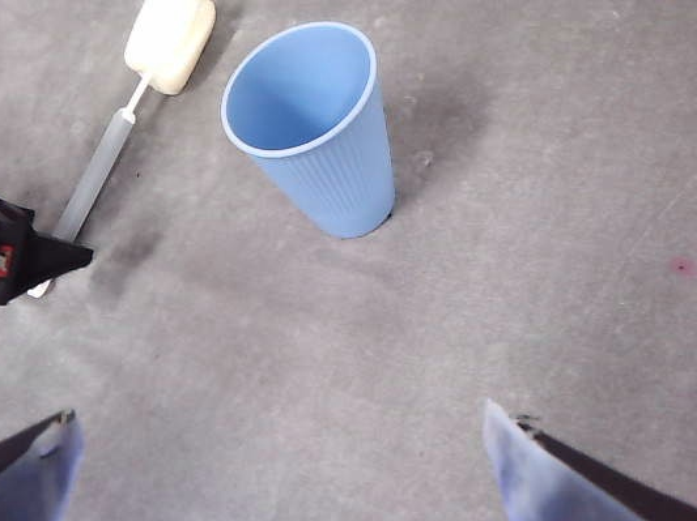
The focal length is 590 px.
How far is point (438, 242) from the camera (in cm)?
35.6
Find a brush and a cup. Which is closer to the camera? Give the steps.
Brush: pixel (102, 163), depth ≈ 47.9 cm
Cup: pixel (311, 124), depth ≈ 36.5 cm
Comparison: 36.5 < 47.9
Closer to the camera: cup
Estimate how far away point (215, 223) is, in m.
0.43
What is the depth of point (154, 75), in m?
0.47
